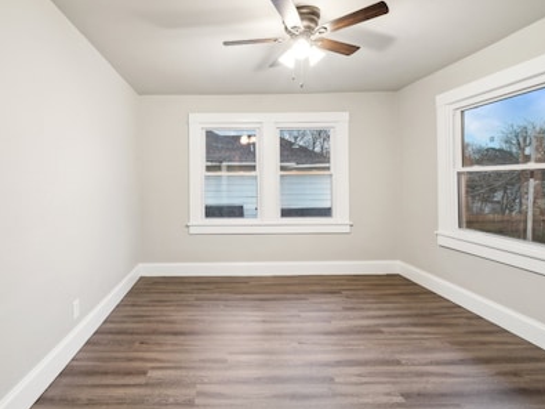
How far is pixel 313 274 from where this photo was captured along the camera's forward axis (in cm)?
448

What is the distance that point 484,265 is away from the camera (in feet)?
10.8

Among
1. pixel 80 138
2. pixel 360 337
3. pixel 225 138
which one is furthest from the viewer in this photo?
pixel 225 138

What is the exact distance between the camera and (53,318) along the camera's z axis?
1.93 metres

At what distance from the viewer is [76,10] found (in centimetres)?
188

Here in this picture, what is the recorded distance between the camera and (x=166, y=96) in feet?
13.1

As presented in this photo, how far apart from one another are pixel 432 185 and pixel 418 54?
1452 millimetres

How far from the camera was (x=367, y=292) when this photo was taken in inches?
153

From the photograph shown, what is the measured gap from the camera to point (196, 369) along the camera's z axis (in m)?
2.17

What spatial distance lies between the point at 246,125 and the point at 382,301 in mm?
2510

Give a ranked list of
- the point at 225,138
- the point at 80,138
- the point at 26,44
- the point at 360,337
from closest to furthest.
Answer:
the point at 26,44, the point at 80,138, the point at 360,337, the point at 225,138

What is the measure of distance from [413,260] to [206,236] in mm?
2509

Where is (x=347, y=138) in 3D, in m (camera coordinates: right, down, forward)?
(0.89, -0.86, 4.43)

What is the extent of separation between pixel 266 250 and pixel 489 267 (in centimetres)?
223

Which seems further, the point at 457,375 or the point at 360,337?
the point at 360,337

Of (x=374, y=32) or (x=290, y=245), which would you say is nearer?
(x=374, y=32)

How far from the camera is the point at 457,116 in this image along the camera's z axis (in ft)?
11.8

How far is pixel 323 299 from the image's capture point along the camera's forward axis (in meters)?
3.60

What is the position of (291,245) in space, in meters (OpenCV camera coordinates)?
(0.18, 0.50, 4.44)

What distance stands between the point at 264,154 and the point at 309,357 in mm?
2541

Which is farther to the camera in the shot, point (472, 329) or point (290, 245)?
point (290, 245)

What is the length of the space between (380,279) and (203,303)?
2.20m

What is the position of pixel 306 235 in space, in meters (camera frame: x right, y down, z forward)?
(0.38, 0.38, 4.46)
